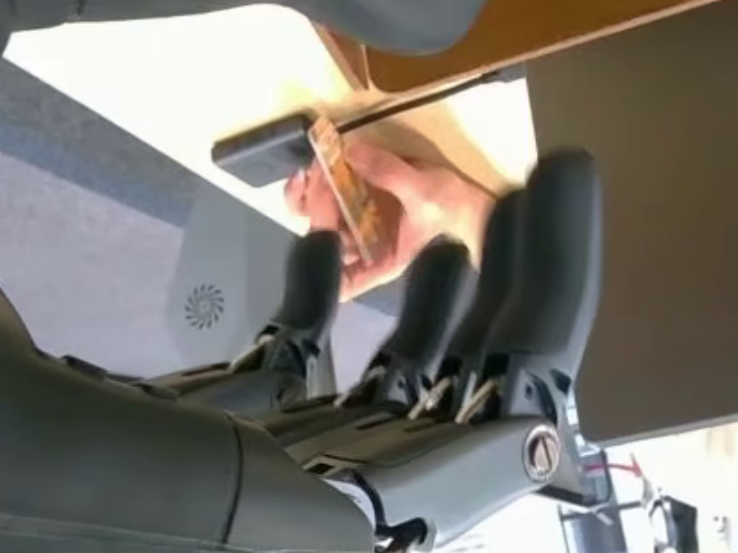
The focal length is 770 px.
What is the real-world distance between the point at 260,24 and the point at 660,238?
0.733 ft

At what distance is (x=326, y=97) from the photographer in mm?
461

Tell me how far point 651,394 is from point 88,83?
32.8 centimetres

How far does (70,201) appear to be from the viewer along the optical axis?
1.999 metres

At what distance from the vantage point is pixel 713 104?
0.317m

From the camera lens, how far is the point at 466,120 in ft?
1.643

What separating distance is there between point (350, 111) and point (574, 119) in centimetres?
16.7

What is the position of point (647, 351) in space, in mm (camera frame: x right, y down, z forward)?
(103, 28, 273)

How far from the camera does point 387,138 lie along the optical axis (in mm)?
511

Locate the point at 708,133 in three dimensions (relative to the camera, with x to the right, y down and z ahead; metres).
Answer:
(0.144, -0.061, 0.310)

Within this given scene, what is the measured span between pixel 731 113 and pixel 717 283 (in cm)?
8.5

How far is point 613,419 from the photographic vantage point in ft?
0.874

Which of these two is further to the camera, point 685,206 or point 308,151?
point 308,151

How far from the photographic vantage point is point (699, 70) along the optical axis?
330 millimetres

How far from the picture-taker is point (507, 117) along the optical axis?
0.504 m

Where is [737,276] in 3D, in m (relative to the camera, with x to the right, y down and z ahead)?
(0.137, 0.000, 0.272)

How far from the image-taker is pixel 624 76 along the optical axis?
0.350m

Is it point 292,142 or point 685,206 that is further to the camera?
point 292,142

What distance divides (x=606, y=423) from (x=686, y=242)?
0.080 m
